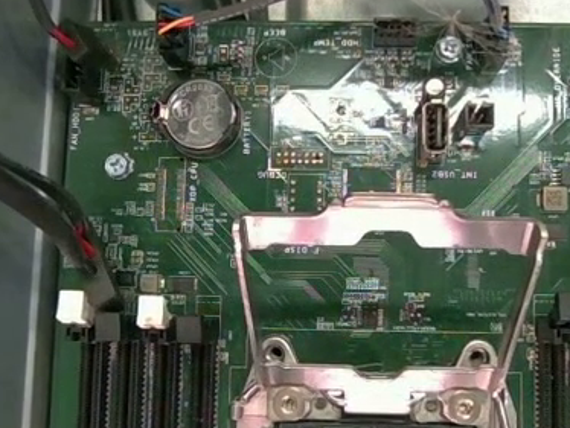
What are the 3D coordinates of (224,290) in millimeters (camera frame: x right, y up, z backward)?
(-16, -21, -171)

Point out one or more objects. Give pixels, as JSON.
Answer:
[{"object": "cpu cover", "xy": [387, 235]}]

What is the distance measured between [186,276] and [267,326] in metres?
0.027

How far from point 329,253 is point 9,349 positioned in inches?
3.41

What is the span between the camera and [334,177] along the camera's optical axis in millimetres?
172

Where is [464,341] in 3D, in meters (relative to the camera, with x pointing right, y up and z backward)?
(0.049, -0.035, -0.161)

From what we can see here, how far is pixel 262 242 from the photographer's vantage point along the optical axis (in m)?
0.121

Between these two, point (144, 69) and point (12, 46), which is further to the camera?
point (144, 69)

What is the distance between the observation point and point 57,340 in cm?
17.2

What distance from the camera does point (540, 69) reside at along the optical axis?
0.555 feet

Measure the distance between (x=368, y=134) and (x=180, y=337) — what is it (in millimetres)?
76

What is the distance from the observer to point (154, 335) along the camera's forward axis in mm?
161

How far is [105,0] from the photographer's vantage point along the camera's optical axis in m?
0.203

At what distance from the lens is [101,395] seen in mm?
167

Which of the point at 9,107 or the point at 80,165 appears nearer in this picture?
the point at 9,107

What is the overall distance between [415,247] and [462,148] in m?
0.031

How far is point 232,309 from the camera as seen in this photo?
170 mm
